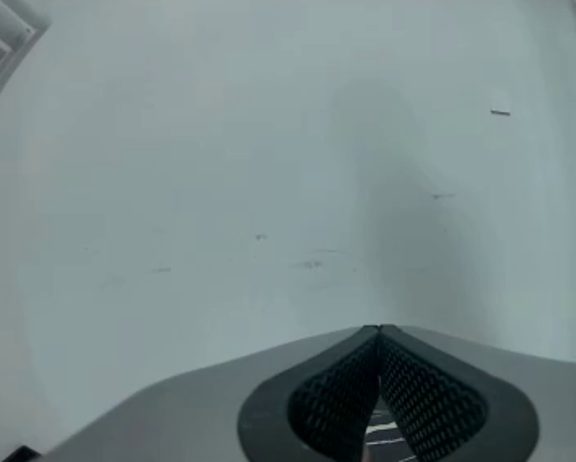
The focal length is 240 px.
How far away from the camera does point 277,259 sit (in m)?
0.634

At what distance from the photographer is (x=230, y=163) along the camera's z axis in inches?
25.26

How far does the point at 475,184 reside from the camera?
55.9 centimetres

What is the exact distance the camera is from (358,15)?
587 millimetres

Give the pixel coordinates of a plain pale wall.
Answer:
(282,155)

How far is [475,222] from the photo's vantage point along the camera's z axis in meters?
0.562

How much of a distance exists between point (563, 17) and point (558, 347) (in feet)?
5.446

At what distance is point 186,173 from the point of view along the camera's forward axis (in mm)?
655

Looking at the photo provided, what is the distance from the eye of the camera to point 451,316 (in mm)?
576

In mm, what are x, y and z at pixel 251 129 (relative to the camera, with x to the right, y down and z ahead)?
(-105, -260, 633)

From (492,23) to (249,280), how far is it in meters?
1.232

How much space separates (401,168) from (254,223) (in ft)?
1.339

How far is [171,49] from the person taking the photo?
655 mm

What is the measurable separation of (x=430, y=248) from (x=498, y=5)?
1074mm

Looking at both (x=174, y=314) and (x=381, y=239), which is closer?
(x=381, y=239)

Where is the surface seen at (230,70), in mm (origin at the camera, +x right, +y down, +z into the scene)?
(-187, -435, 637)
